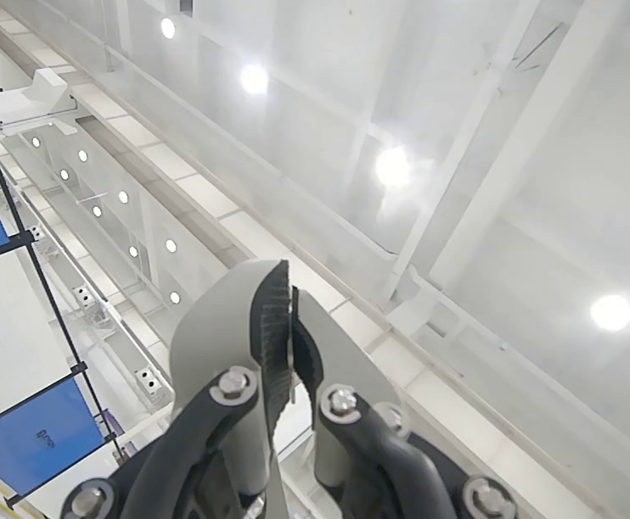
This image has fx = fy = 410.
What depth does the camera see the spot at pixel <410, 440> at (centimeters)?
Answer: 8.3
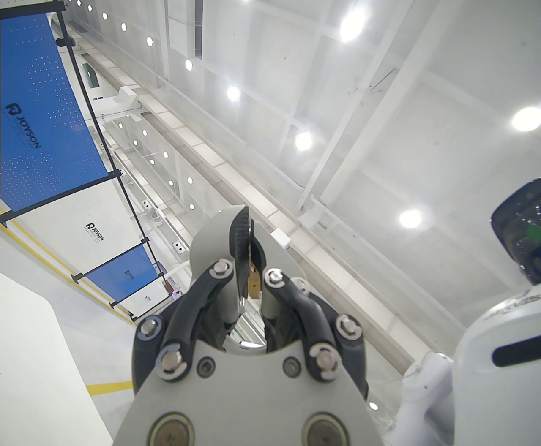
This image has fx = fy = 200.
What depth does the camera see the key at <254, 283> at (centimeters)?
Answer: 13.9
